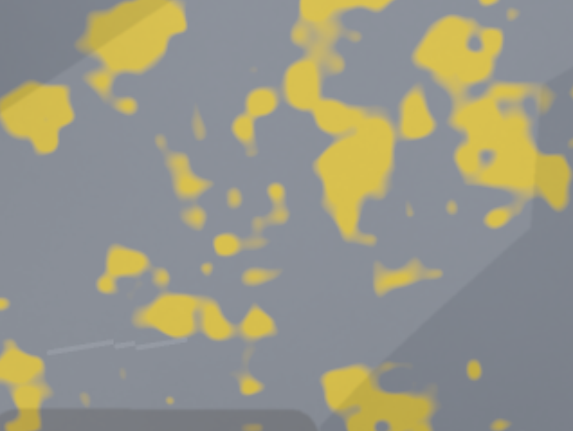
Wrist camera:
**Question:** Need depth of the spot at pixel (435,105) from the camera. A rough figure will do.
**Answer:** About 11 cm

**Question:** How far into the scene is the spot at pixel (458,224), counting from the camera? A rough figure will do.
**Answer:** About 12 cm

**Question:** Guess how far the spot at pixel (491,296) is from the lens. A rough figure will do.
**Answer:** About 12 cm

